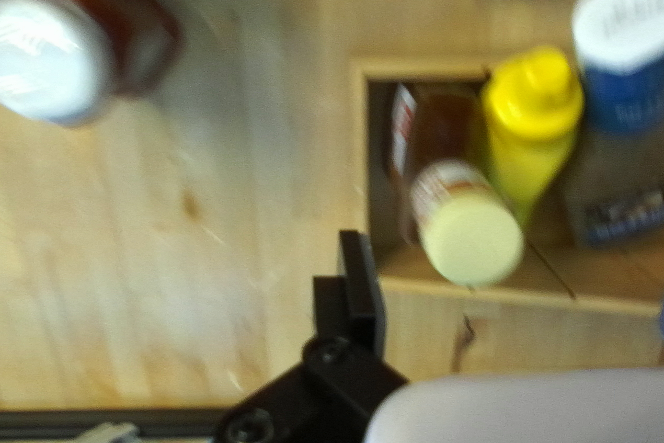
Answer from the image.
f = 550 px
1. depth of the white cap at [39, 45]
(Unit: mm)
approx. 238 mm
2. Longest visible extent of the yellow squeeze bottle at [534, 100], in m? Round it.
approx. 0.07 m
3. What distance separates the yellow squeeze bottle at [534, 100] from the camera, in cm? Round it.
approx. 24 cm
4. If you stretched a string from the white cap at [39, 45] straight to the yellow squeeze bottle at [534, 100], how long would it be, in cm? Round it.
approx. 22 cm
